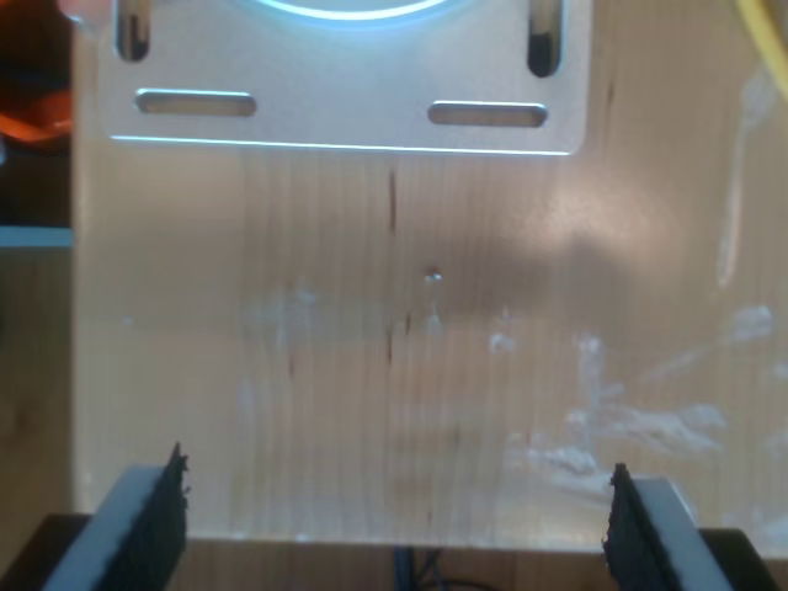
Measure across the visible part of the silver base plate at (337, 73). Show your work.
Actual size ≈ 12.5 cm
Opposite edges: (99, 76), (587, 76)
Apparent size = 587 - 99 = 488 px
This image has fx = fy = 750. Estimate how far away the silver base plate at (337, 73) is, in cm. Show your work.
Depth = focal length × actual size / apparent size = 750 × 12.5 / 488 = 19.2 cm
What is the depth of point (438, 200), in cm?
20.1
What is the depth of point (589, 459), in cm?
20.8
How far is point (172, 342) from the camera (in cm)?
20.5
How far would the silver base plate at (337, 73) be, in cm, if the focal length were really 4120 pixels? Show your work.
Depth = focal length × actual size / apparent size = 4120 × 12.5 / 488 = 105.5 cm
